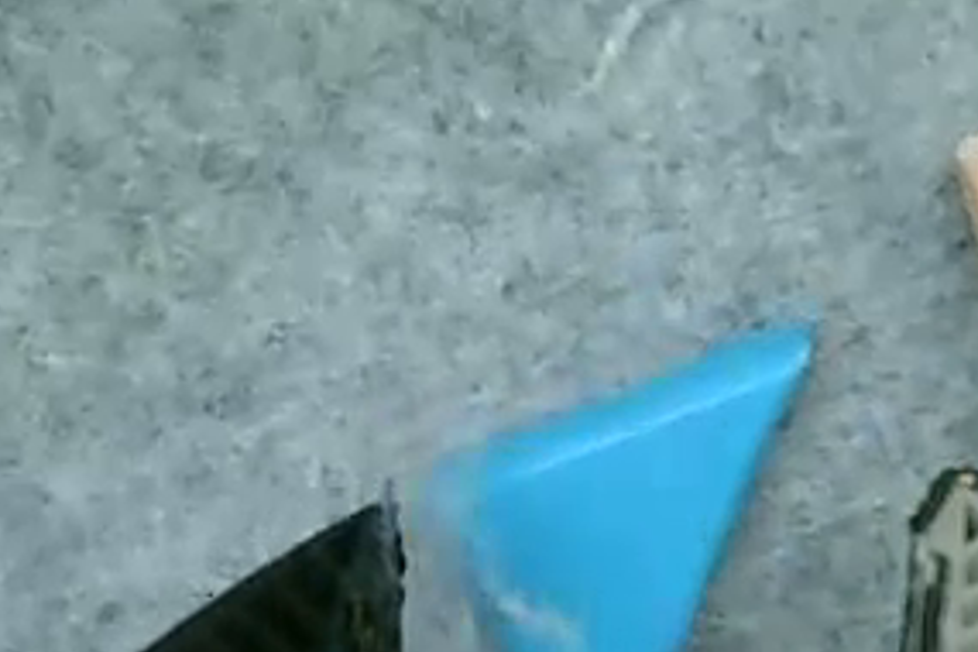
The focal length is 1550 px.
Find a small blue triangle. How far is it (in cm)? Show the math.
Location: (609, 540)
Opposite edges: (461, 456), (715, 571)
Apparent size = sqrt((715 - 461)**2 + (571 - 456)**2) = 279 px
Actual size ~ 2.4 cm
Depth = focal length * actual size / apparent size = 1550 * 2.4 / 279 = 13.3 cm
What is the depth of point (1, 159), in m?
0.13
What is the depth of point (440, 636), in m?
0.14
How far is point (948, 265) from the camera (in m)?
0.13
